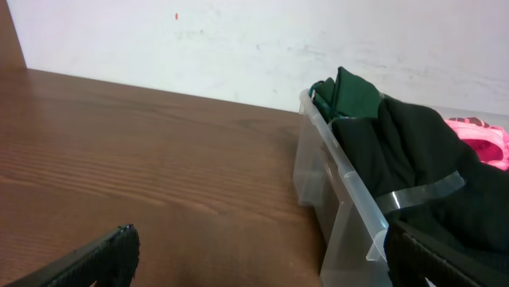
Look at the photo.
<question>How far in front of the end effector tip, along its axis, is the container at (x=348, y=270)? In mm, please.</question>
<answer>77 mm.</answer>
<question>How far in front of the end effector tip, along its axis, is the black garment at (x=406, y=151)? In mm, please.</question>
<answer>103 mm.</answer>
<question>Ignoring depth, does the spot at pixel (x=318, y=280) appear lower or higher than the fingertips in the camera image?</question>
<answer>Lower.</answer>
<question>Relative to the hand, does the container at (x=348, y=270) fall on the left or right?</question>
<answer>Right.</answer>
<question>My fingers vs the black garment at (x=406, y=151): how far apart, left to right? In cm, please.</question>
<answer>11.5 cm to the right.</answer>
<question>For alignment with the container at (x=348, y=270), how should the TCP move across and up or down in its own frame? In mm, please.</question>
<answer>79 mm to the right, then 119 mm down.</answer>
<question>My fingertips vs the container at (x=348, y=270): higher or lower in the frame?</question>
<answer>Higher.</answer>
